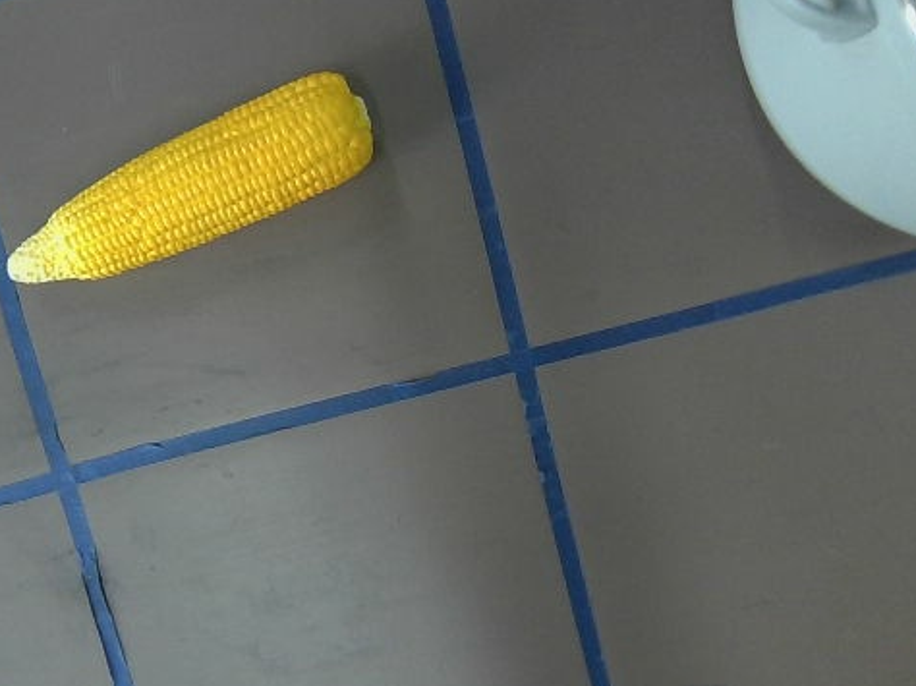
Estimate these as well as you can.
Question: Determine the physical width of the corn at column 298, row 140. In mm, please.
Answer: 47 mm, roughly.

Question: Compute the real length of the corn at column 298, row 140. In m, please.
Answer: 0.182 m or so.

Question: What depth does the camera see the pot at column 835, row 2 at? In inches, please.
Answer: It's about 12.4 in away.

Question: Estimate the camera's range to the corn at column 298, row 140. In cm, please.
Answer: About 38.9 cm.

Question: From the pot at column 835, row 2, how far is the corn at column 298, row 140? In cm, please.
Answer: Close to 20.9 cm.

